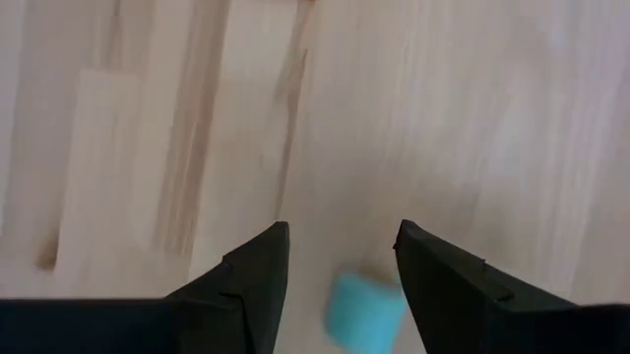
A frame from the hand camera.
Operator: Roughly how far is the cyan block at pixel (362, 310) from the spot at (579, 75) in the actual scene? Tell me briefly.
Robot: approx 0.140 metres
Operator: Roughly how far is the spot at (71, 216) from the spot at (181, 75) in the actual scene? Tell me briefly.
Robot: approx 0.115 metres
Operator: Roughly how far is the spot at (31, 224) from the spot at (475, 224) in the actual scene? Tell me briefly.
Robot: approx 0.267 metres
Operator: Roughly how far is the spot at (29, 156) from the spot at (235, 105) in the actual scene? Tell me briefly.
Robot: approx 0.149 metres
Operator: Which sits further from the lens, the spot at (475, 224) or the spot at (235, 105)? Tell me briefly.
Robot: Probably the spot at (235, 105).
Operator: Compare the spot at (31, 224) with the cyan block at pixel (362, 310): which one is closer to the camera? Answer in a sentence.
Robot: The cyan block at pixel (362, 310) is nearer.
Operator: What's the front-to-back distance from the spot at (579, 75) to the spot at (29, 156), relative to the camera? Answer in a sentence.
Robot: I'd say 0.067 metres.
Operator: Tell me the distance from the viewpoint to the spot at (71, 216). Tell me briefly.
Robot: Looks like 0.200 metres.
